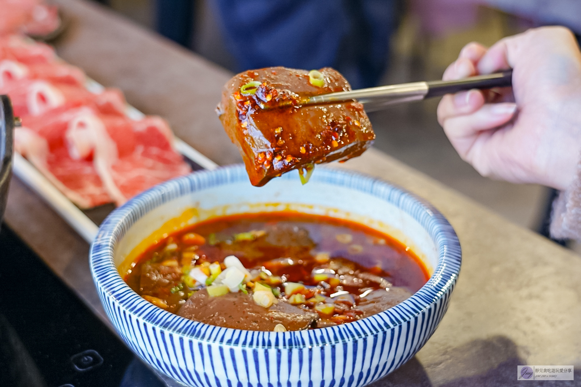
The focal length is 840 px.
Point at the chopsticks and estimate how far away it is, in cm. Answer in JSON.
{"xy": [408, 92], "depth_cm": 39.4}
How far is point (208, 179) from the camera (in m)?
0.416
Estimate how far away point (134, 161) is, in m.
0.531
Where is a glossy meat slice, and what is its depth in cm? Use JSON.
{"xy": [290, 124], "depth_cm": 36.2}
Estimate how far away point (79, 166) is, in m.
0.527
